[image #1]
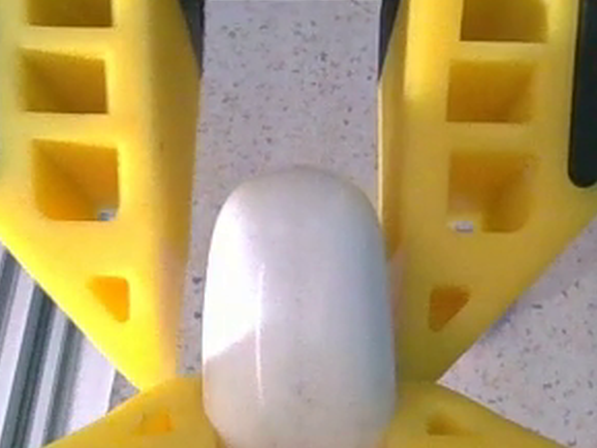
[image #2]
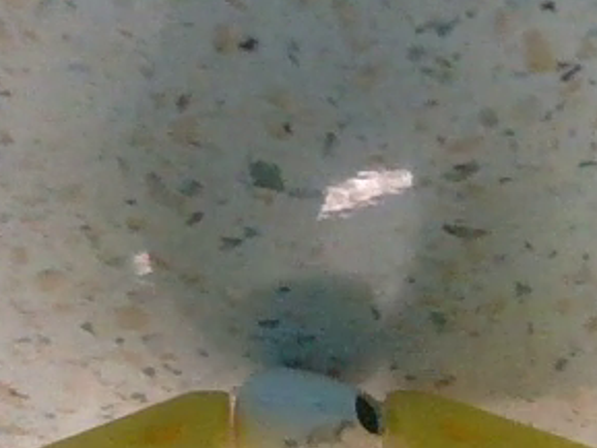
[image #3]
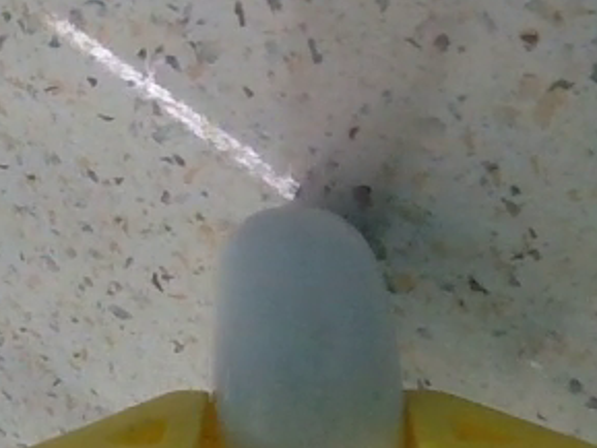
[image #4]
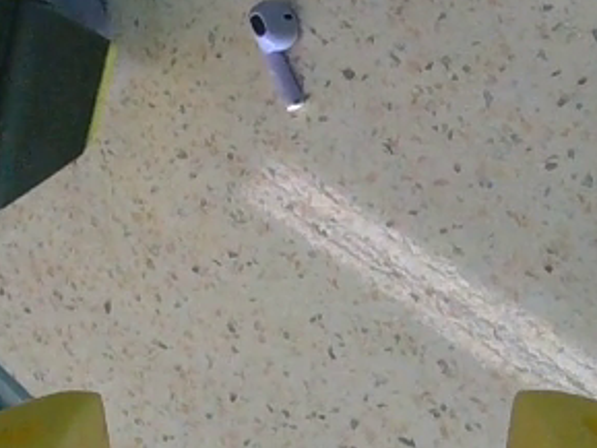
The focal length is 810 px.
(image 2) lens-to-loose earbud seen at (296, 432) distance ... 3.6 in
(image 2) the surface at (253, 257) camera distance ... 3.5 in
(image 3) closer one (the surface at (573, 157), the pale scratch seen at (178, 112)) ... the surface at (573, 157)
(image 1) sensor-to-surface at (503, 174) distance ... 4.0 in
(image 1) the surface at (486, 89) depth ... 4.0 in
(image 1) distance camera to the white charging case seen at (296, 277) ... 3.2 in
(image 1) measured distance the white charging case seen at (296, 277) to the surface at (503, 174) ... 1.3 in
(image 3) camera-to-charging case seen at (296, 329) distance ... 3.4 in
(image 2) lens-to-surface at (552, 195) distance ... 3.2 in
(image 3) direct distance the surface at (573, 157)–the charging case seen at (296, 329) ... 1.6 in
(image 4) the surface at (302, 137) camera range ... 9.7 in
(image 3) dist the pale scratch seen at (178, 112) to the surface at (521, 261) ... 2.1 in
